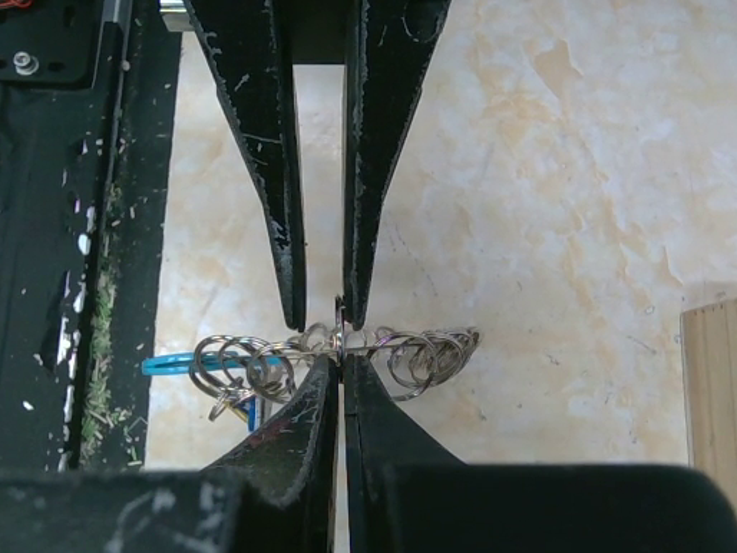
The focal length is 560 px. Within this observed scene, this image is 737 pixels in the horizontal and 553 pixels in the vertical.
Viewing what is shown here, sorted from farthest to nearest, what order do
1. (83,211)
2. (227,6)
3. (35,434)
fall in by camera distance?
(83,211) > (35,434) > (227,6)

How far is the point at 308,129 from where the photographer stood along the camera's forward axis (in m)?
0.348

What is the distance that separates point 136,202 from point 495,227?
8.64 inches

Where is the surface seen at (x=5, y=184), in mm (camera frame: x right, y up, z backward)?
(-213, 54, -325)

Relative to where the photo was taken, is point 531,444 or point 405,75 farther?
point 531,444

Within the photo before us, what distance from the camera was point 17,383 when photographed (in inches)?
11.91

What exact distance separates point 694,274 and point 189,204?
30.9cm

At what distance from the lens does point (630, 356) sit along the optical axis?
33.0cm

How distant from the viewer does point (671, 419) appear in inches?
12.73

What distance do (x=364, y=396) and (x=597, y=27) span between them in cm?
36.2

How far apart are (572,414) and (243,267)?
208 millimetres

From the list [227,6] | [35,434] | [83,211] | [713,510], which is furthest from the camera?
[83,211]

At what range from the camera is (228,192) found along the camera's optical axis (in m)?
0.337

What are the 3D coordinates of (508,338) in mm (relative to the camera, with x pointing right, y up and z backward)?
(81, -36, -328)

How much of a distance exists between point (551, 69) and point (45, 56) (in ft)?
1.038

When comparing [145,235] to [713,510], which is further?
[145,235]

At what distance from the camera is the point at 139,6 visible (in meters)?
0.374

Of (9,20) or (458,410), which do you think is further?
(9,20)

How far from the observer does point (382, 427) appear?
9.4 cm

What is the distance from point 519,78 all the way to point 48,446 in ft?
1.168

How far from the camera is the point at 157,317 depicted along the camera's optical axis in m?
0.319

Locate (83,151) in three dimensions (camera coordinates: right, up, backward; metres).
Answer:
(-0.171, 0.075, -0.335)

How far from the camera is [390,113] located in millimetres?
121
